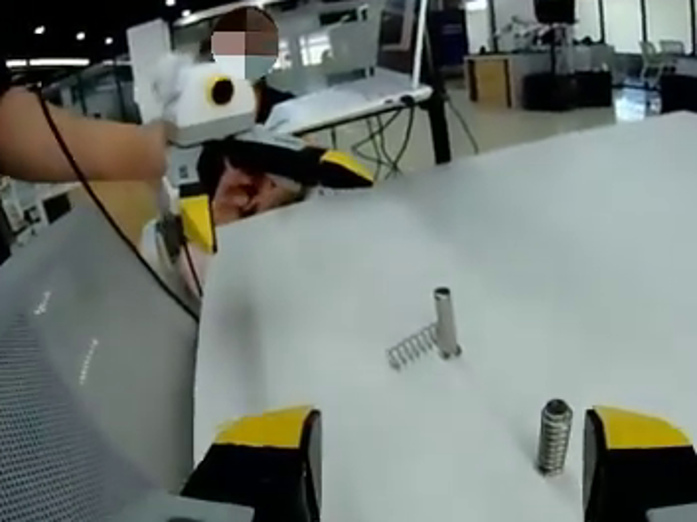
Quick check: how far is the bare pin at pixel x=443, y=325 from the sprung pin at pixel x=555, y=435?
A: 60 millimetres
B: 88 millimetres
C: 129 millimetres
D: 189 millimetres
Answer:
C
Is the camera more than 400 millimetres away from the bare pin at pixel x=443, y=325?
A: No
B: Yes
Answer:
A
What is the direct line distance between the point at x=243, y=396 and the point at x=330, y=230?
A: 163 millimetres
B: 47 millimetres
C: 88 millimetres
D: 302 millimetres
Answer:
D
